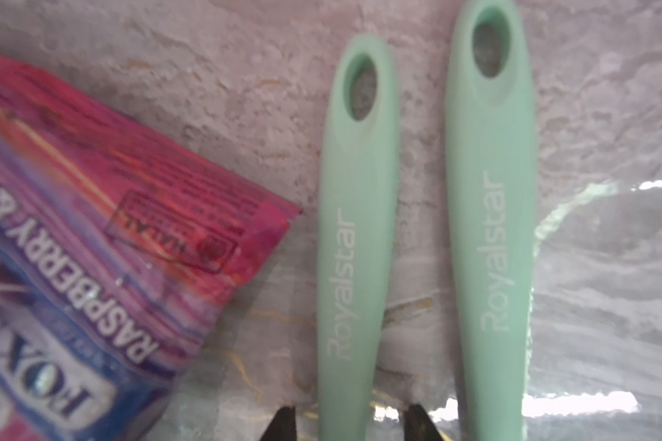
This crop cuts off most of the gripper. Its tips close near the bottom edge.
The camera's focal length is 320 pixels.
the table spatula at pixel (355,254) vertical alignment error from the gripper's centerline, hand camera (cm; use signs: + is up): 5.0
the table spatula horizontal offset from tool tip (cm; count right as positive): 0.1
